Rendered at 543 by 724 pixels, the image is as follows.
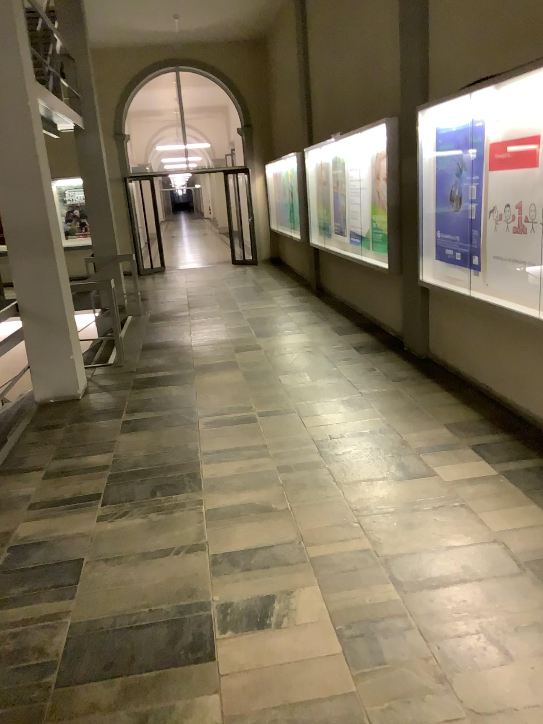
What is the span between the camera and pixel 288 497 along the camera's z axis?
129 inches

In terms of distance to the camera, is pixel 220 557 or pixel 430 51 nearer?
pixel 220 557

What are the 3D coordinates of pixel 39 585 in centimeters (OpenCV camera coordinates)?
(-103, 103, 268)

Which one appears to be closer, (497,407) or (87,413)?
(497,407)

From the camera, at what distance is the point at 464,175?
4426 millimetres

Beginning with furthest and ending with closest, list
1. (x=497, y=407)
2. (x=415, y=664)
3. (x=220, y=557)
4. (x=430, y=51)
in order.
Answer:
1. (x=430, y=51)
2. (x=497, y=407)
3. (x=220, y=557)
4. (x=415, y=664)

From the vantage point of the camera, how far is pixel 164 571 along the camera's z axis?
2.71 meters

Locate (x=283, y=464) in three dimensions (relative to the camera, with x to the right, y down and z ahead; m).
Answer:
(0.08, 0.68, 3.69)

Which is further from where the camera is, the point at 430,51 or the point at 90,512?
the point at 430,51

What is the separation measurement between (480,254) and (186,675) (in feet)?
11.3

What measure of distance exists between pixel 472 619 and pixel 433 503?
2.85 ft

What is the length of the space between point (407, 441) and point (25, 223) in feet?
11.4

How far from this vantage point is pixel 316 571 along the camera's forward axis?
8.60ft

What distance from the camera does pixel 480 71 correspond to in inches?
160

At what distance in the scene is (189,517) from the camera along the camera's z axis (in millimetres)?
3156

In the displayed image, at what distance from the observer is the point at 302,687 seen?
202 cm

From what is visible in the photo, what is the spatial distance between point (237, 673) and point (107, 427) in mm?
2718

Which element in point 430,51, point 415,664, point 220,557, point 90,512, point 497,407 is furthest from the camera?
point 430,51

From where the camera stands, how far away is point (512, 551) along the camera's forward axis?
8.68 ft

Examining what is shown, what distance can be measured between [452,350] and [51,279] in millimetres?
3393

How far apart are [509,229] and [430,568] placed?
239 centimetres

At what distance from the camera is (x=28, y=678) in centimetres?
214

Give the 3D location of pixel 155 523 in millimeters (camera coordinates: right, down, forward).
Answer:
(-598, 882, 3121)
